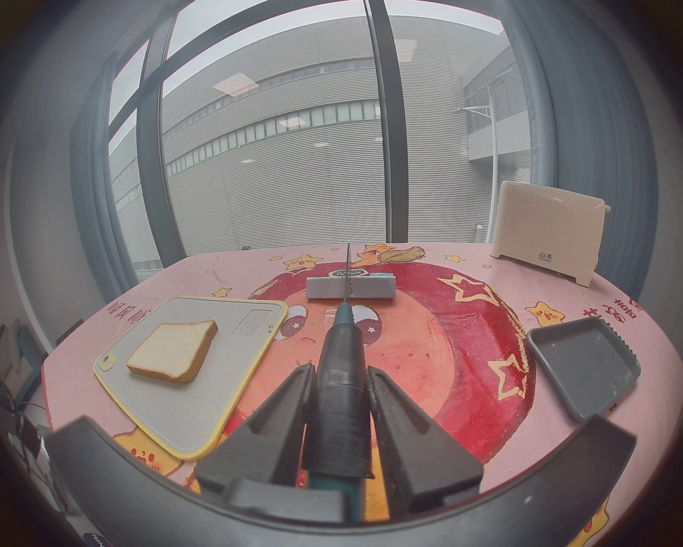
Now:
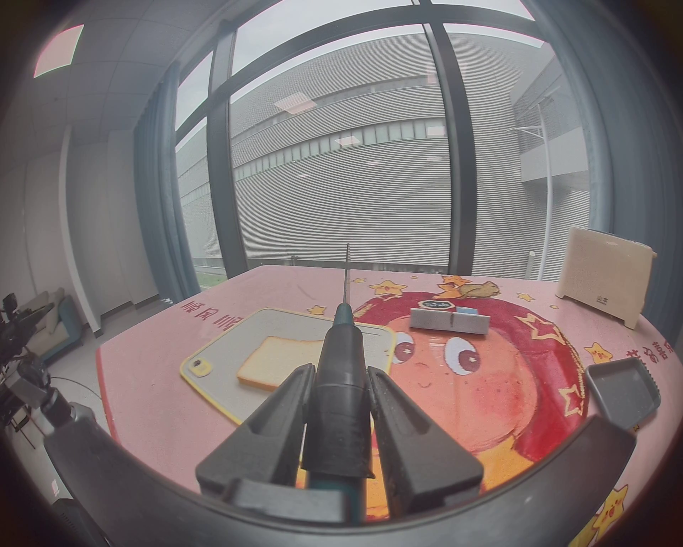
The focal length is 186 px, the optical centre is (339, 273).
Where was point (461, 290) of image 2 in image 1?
[382, 257]
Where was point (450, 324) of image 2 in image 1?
[350, 291]
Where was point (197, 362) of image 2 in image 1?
[106, 358]
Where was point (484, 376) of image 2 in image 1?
[382, 349]
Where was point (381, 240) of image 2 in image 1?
[315, 218]
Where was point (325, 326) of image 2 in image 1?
[221, 307]
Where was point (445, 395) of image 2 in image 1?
hidden
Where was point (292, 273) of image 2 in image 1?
[213, 260]
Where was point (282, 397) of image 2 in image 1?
on the gripper
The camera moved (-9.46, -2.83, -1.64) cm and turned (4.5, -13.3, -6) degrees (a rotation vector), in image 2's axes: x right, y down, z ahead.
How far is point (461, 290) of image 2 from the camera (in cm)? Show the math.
Same point in image 1: (382, 257)
Lens distortion: too large to triangulate
Estimated depth ≈ 35.4 cm
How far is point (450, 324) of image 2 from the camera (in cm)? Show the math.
Same point in image 1: (350, 291)
Lens distortion: too large to triangulate
Estimated depth ≈ 23.4 cm
